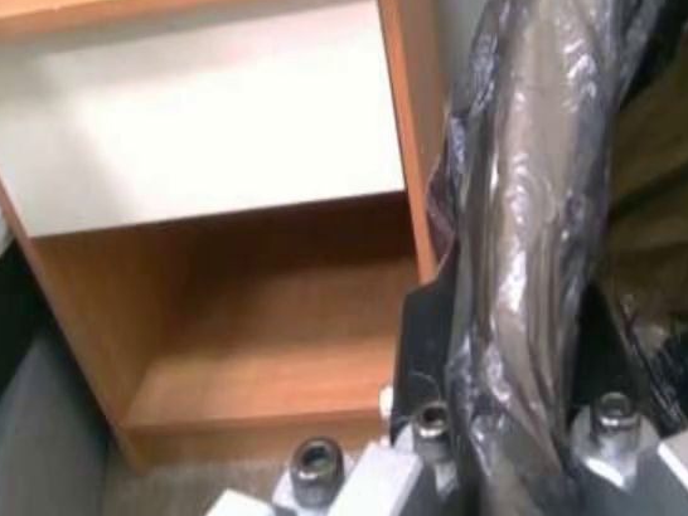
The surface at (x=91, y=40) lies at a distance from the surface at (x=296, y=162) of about 7 inches.
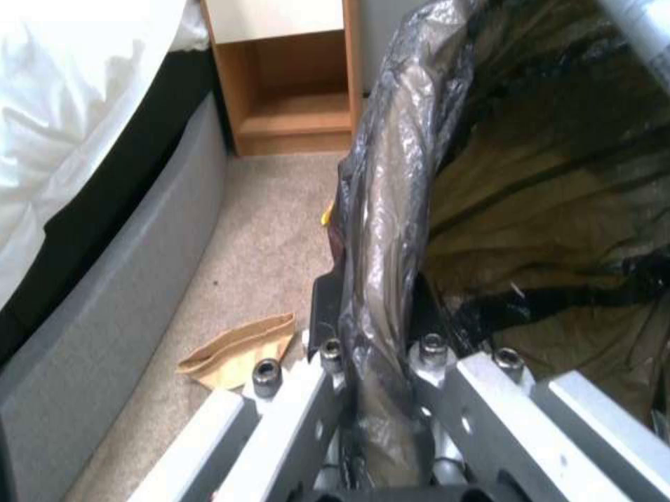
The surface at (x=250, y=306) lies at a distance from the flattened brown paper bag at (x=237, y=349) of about 4 inches.
